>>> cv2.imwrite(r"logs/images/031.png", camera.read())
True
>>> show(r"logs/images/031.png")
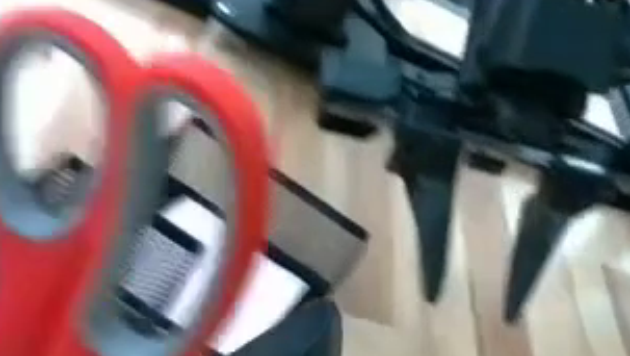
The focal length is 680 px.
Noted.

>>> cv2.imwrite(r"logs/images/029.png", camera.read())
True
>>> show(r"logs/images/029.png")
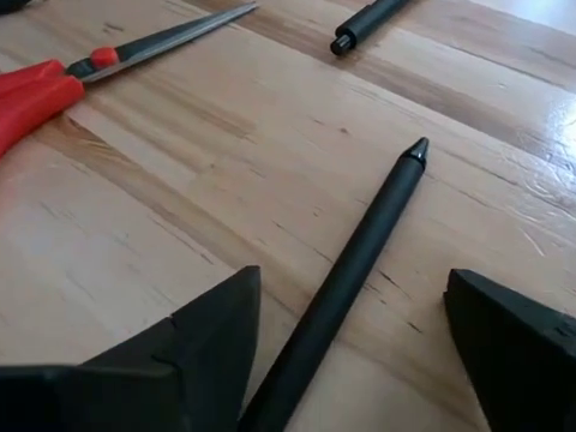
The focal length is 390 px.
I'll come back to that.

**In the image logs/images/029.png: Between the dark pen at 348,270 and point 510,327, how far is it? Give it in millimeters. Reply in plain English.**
My estimate is 46 millimetres.

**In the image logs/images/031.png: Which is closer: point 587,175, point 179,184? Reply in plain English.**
Point 587,175 is closer.

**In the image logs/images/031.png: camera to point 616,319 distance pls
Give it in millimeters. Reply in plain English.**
It's 440 millimetres away.

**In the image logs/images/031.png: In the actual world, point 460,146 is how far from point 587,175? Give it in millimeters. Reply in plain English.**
Around 63 millimetres.

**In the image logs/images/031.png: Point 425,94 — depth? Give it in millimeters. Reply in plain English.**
I'd say 300 millimetres.

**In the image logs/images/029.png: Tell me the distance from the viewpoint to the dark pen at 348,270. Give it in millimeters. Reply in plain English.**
Approximately 110 millimetres.

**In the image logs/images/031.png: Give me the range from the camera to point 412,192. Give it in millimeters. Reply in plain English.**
Roughly 301 millimetres from the viewpoint.

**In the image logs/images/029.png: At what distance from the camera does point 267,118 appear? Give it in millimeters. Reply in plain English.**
It's 156 millimetres away.

